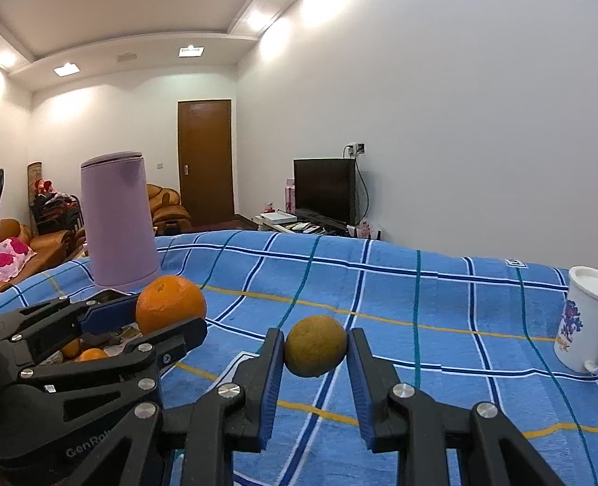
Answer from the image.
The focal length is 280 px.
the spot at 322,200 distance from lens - 2.1 metres
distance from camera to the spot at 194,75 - 3.8 metres
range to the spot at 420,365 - 0.2 metres
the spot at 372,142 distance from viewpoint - 1.7 metres
